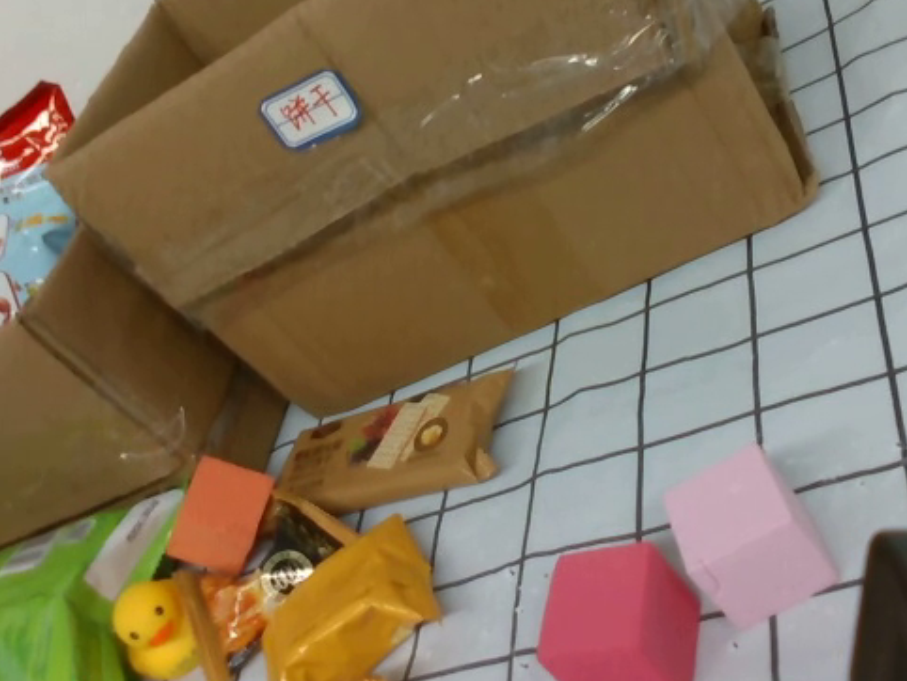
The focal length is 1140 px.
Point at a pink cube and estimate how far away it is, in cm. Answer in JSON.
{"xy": [747, 535], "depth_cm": 34.2}
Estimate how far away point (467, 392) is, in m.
0.51
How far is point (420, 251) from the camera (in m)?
0.50
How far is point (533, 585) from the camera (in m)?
0.42
